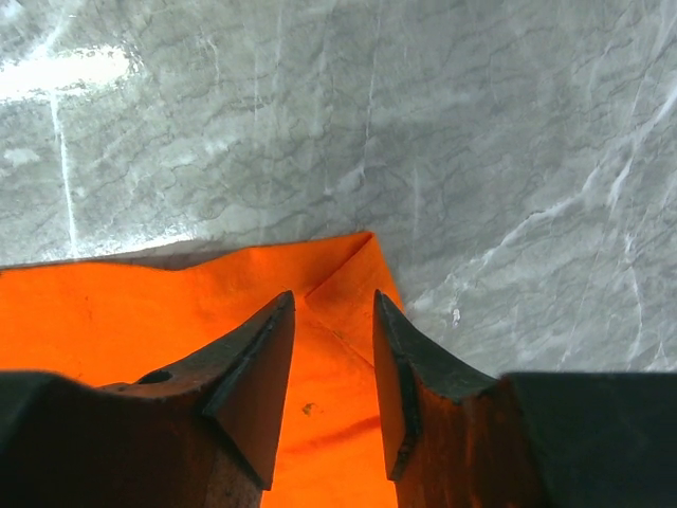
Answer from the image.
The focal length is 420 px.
- camera to the spot at pixel <197, 64> distance pls
Measure in meters. Just the number.
= 0.128
- Depth of the spot at pixel <340, 91> from the viewer? Measure in meters. Just the number.
= 0.141
- 0.3 m — is the spot at pixel <76, 356> closer than that to the camera? (yes/no)
= Yes
- How far back from the lens is the spot at pixel <250, 140>? Measure in meters. Just the number.
= 0.141
- Give me the direct distance from the spot at pixel <250, 140> to the spot at pixel <76, 356>. Measure in meters. Just the number.
= 0.105
- what is distance of the spot at pixel <578, 218> to the camera
Measure in meters. Just the number.
= 0.186
